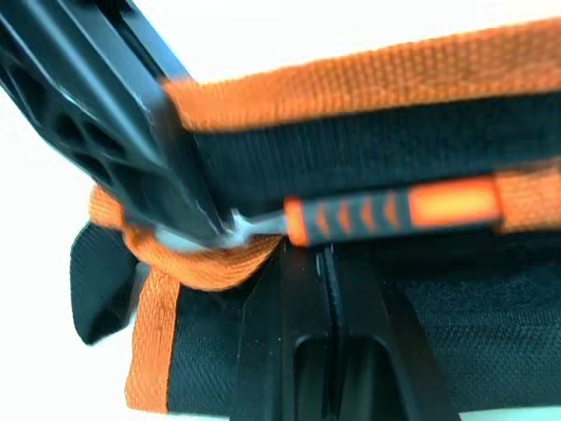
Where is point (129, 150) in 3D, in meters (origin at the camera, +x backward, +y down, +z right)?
(-0.060, -0.010, -0.026)

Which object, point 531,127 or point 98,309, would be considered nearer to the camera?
point 531,127

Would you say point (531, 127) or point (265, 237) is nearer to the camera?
point (531, 127)

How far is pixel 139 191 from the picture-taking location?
0.07 metres

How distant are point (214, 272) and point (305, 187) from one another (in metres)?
0.04

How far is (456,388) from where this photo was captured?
8.1 cm

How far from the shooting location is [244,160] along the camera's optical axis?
64 millimetres

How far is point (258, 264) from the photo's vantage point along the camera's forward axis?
8.4 centimetres

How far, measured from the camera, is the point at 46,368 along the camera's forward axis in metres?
0.10

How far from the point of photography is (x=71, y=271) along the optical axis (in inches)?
4.01

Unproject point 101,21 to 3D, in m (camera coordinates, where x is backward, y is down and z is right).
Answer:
(-0.061, -0.033, -0.032)

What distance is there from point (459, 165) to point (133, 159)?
5.8 centimetres

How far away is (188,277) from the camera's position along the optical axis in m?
0.09

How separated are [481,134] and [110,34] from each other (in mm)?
67

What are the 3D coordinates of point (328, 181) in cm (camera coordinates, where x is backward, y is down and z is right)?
(-6.4, -0.5, 0.9)

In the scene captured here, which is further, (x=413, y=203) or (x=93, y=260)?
(x=93, y=260)

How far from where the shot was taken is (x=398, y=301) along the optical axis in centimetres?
6.5

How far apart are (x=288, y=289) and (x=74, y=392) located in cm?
7.5

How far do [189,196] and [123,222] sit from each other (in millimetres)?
32

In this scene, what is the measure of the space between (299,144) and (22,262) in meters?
0.09

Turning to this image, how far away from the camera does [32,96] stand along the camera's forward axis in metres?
0.06
